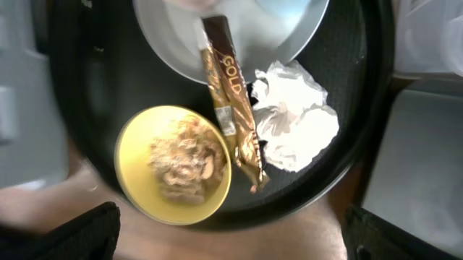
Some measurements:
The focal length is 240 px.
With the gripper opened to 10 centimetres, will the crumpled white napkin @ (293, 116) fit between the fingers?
Yes
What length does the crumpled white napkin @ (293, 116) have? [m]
It's 0.091 metres long.
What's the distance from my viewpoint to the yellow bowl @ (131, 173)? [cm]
That's 25.7 centimetres.
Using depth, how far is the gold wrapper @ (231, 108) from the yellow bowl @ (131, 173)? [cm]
I get 13.5 centimetres.
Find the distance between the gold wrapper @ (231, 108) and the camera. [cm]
Roughly 22.0 centimetres.
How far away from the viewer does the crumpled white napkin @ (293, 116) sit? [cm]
20.0 centimetres from the camera.
